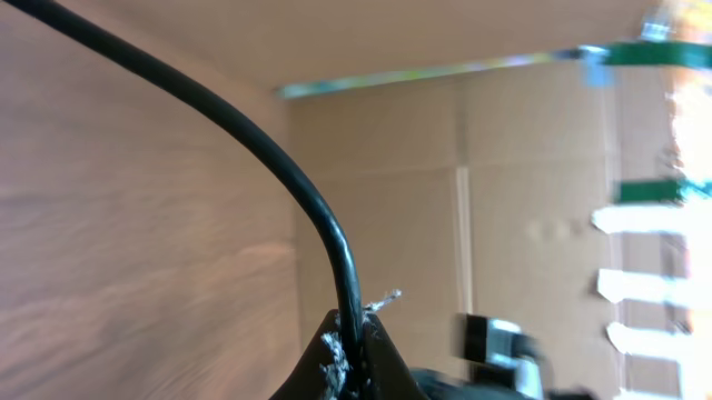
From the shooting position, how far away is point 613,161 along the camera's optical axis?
0.758 metres

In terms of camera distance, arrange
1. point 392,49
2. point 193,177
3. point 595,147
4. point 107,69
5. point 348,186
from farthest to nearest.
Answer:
point 348,186, point 595,147, point 392,49, point 193,177, point 107,69

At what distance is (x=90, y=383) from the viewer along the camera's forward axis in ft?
1.424

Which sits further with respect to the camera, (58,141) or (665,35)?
(665,35)

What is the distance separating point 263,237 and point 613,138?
785 millimetres

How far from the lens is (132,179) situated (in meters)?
0.505

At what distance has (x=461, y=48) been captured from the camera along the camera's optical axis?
71.4cm

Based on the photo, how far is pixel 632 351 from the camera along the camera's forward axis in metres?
0.759

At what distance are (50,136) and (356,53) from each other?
0.526 meters

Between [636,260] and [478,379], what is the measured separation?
2.163ft

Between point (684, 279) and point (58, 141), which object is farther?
point (684, 279)

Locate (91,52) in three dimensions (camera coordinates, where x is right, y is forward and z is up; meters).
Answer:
(-0.339, 0.457, 0.189)

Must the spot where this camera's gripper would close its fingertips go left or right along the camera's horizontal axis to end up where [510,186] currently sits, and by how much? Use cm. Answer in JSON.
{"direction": "right", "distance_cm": 34.8}

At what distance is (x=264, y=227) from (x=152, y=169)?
0.318 m

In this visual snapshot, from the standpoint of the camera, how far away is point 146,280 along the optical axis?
518 mm

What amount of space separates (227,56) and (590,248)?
2.810ft

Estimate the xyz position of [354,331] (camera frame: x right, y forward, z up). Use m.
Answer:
(-0.001, 0.083, -0.030)

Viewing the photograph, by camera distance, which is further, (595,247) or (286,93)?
(286,93)

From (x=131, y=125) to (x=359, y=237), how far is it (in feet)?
1.861

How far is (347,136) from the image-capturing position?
3.046ft

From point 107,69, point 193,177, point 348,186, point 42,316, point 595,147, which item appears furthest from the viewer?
point 348,186

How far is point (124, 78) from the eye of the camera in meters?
0.500

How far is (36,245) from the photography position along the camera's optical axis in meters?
0.388

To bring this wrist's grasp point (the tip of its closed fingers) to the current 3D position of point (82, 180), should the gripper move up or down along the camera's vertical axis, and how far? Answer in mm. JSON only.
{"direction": "up", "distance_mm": 58}

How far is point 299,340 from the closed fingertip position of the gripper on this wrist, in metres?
0.942

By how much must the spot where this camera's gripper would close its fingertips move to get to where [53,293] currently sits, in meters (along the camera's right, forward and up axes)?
(-0.340, 0.307, -0.071)

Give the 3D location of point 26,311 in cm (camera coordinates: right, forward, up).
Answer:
(-34.8, 37.6, -11.7)
